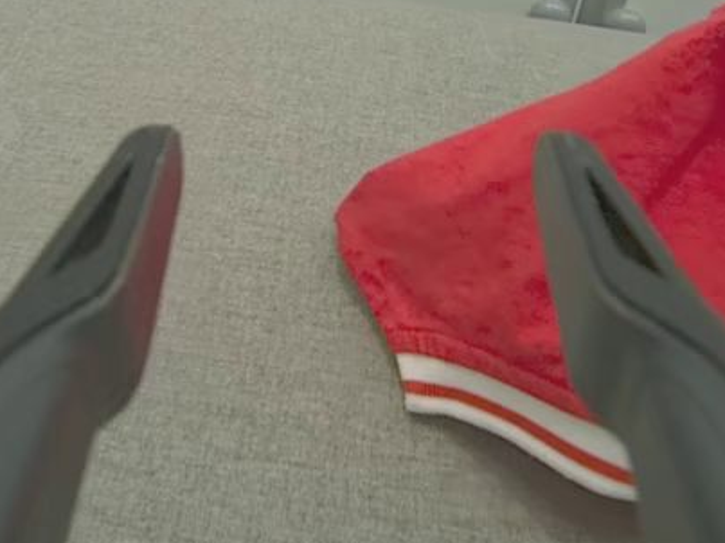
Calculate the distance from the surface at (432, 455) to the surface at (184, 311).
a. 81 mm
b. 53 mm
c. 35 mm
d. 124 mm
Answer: a
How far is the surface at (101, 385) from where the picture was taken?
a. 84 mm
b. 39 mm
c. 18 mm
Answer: a
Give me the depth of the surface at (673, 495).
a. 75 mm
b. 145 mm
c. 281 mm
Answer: a
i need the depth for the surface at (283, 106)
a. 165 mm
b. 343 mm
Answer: b
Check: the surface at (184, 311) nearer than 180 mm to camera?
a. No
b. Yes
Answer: a
